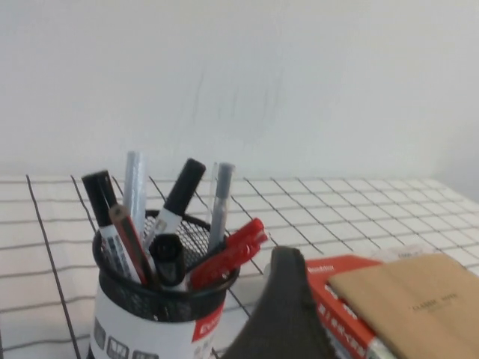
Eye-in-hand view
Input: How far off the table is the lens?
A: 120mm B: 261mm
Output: B
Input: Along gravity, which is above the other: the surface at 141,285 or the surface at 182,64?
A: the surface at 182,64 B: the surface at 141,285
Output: A
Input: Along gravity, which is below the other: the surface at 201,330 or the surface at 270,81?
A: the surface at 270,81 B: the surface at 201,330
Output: B
